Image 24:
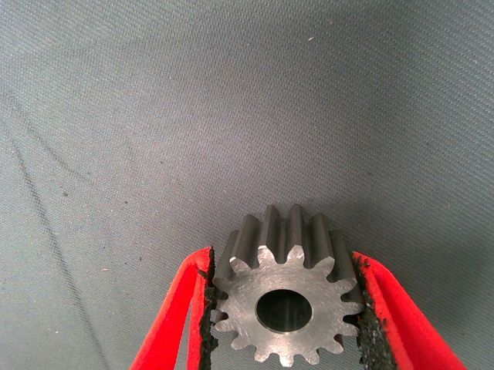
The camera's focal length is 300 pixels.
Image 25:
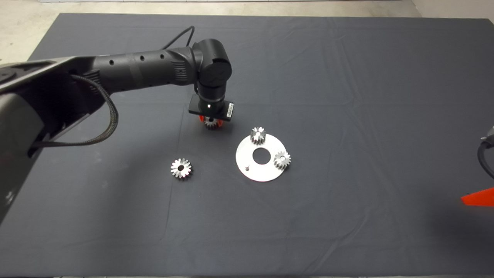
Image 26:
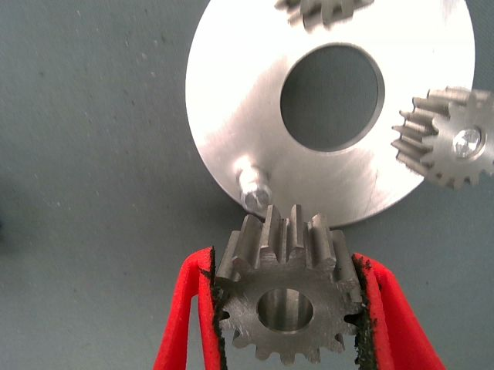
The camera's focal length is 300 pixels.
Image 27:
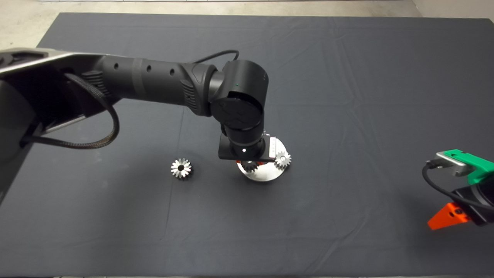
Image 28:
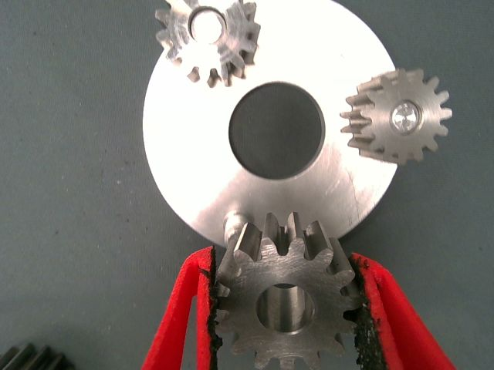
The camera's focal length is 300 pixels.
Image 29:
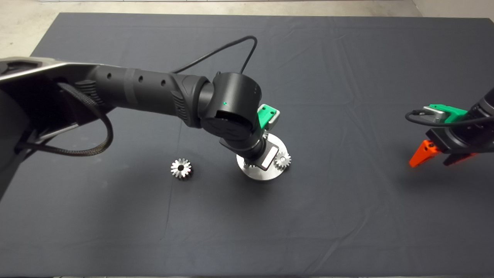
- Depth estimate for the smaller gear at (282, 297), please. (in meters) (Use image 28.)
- In camera coordinates, the smaller gear at (282, 297) has a depth of 0.091 meters.
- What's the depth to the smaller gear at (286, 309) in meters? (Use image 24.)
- The camera sees the smaller gear at (286, 309) at a depth of 0.085 meters.
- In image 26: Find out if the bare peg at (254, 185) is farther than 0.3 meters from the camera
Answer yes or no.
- No.
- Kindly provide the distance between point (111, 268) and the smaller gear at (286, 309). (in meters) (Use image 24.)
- Point (111, 268) and the smaller gear at (286, 309) sit about 0.075 meters from each other.
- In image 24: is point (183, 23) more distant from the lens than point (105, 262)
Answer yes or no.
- No.
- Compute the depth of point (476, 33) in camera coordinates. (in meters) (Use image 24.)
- From where the picture was taken, point (476, 33) is about 0.075 meters away.
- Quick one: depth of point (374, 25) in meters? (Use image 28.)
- Point (374, 25) sits 0.159 meters from the camera.
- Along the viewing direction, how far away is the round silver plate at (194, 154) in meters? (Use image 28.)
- The depth of the round silver plate at (194, 154) is 0.160 meters.
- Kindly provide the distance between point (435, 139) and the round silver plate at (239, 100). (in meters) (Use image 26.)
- The real-world distance between point (435, 139) and the round silver plate at (239, 100) is approximately 0.087 meters.
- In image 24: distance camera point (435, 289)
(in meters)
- Point (435, 289) lies at roughly 0.103 meters from the camera.
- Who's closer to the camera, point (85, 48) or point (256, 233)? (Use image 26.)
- Comparing point (85, 48) with point (256, 233), the nearer to the camera is point (256, 233).
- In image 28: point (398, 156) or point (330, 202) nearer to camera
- Comparing point (398, 156) and point (330, 202), the smaller distance from the camera belongs to point (398, 156).
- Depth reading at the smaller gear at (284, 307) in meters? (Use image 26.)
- The smaller gear at (284, 307) appears at a camera distance of 0.089 meters.
